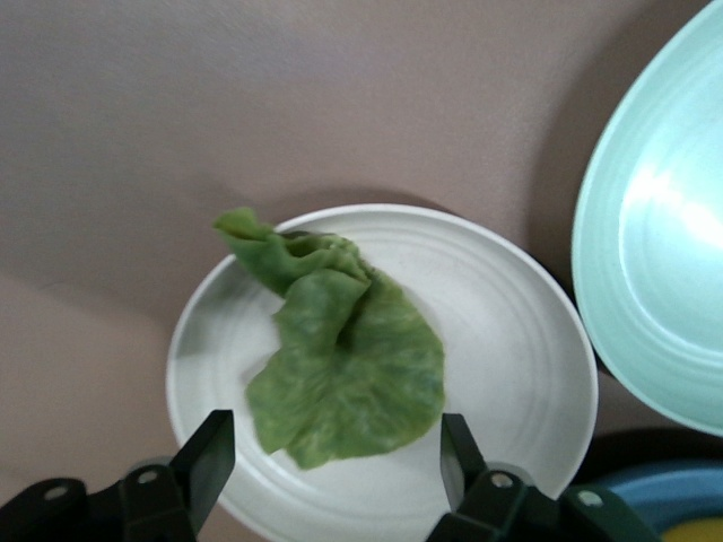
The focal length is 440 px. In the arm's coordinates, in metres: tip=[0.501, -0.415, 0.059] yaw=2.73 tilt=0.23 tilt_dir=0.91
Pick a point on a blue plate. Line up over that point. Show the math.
Blue plate: pixel (649, 219)
Going straight down, the gripper lands at: (347, 381)
Offset right in the image ≈ 0.130 m
Offset up in the image ≈ 0.073 m
Image right, in the arm's axes = (cos(yaw), sin(yaw)) = (cos(2.73), sin(2.73)) = (-0.916, 0.400)
Image up, in the arm's axes = (-sin(yaw), cos(yaw)) = (-0.400, -0.916)
Move = offset right · image right + offset up · image up = 0.130 · (-0.916, 0.400) + 0.073 · (-0.400, -0.916) = (-0.148, -0.015) m
New position = tip + move = (0.501, -0.415) + (-0.148, -0.015) = (0.353, -0.430) m
Length of the move = √((-0.148)² + (-0.015)²) = 0.149 m
Already lined up (within 0.02 m)? 0.149 ≥ 0.02, so no
